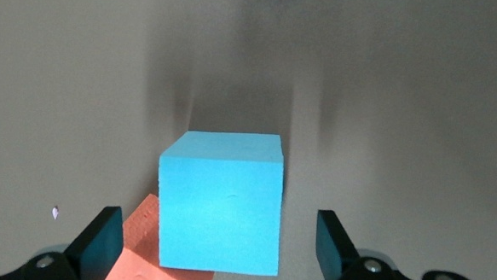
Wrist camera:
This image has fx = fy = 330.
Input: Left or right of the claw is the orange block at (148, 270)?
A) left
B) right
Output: A
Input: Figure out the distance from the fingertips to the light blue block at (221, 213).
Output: 7 millimeters
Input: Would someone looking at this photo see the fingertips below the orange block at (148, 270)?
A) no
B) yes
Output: A
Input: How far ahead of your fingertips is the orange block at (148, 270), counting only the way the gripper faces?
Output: 6 millimeters
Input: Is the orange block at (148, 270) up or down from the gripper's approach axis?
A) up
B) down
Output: B
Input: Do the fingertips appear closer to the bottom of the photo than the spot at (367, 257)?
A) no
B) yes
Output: A
